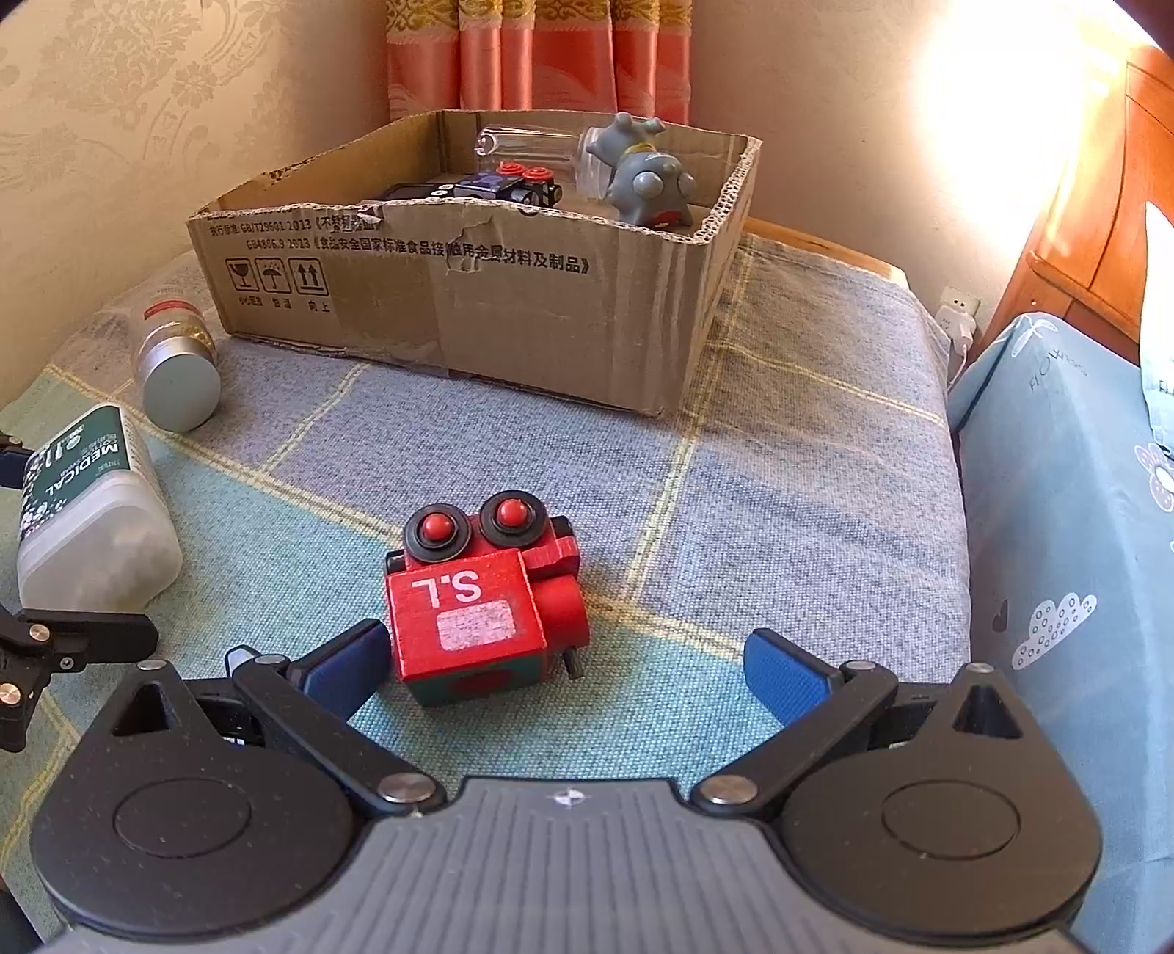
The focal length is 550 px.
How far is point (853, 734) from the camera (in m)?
0.069
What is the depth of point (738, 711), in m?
0.140
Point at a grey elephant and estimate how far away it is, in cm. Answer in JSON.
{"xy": [650, 190], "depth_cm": 27.2}
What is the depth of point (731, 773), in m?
0.058
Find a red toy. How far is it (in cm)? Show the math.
Pixel: (486, 607)
Edges: (390, 613), (576, 579)
Apparent size = √((576 - 390)² + (613 - 579)²) = 189 px
Physical size ≈ 4.8 cm
Distance = focal length · physical size / apparent size = 550 · 4.8 / 189 = 14.0 cm
